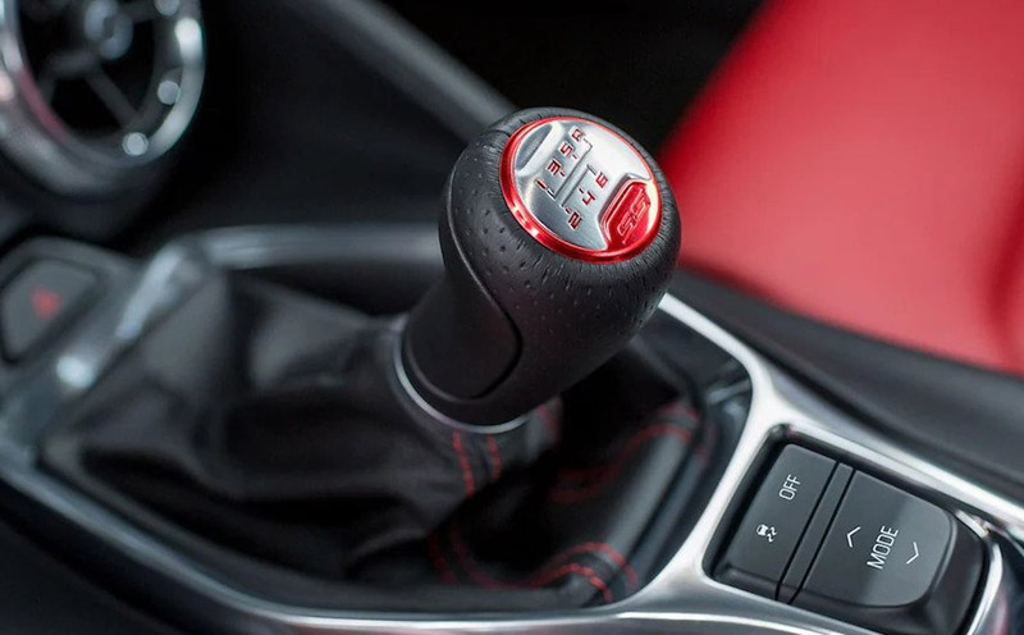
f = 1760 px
Distance of the black leather shift boot at pixel x=376, y=466 from the lens in meters?
Answer:
The black leather shift boot at pixel x=376, y=466 sits 0.47 m from the camera.
What distance separates the black button at pixel x=776, y=521 from the camera in meters?
Answer:
The estimated depth of the black button at pixel x=776, y=521 from the camera is 0.44 m.
distance from camera to the black leather shift knob at pixel x=540, y=265 in meters?
Answer:
The camera is separated from the black leather shift knob at pixel x=540, y=265 by 0.38 m.
